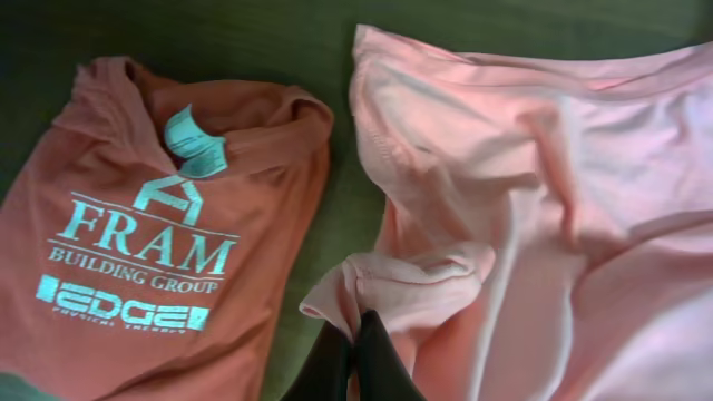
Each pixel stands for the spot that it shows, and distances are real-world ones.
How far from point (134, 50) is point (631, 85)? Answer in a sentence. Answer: Point (631, 85) and point (134, 50) sit about 37.9 centimeters from each other.
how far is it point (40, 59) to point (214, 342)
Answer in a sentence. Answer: The vector from point (40, 59) to point (214, 342) has a length of 26.7 centimeters.
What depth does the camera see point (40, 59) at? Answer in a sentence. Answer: Point (40, 59) appears at a camera distance of 28.6 centimeters.
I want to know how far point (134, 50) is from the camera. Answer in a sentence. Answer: Point (134, 50) has a depth from the camera of 28.4 centimeters.
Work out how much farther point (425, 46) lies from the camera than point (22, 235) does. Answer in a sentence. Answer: Subtracting the depth of point (22, 235) from that of point (425, 46) gives 5.5 centimeters.
